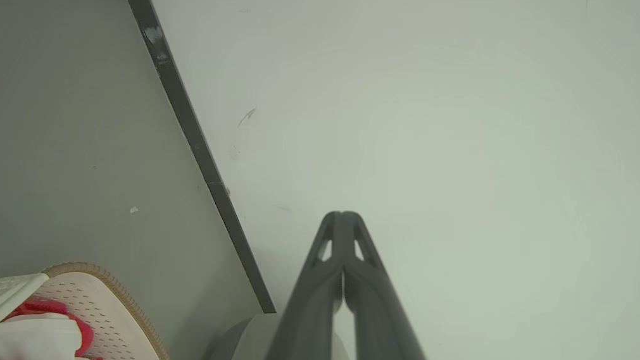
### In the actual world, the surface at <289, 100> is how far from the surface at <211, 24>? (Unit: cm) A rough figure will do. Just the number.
22

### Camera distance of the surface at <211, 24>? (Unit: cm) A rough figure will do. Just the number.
65

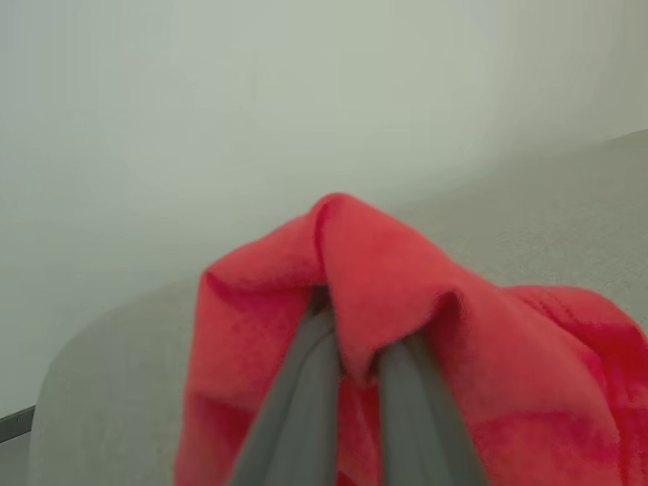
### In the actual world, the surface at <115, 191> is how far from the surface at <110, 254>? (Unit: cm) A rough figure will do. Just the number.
10

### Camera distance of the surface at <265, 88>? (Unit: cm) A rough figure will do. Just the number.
57

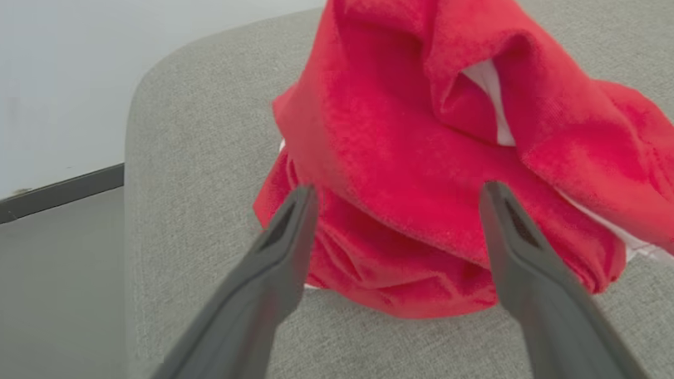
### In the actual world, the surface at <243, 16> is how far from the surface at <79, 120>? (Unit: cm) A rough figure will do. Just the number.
31

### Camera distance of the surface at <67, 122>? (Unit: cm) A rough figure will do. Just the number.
68

